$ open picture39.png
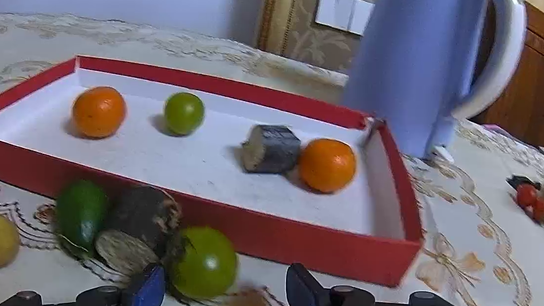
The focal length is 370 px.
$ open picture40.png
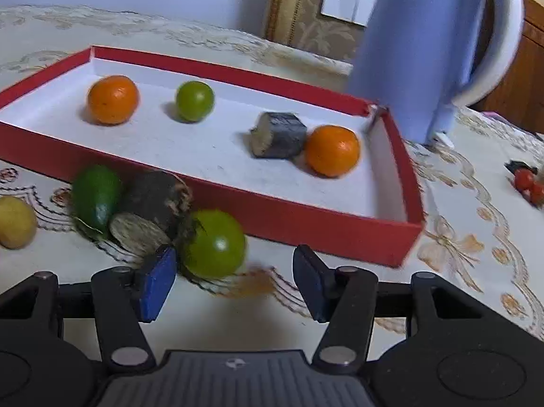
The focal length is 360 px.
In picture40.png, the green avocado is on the left.
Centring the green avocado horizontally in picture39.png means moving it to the right.
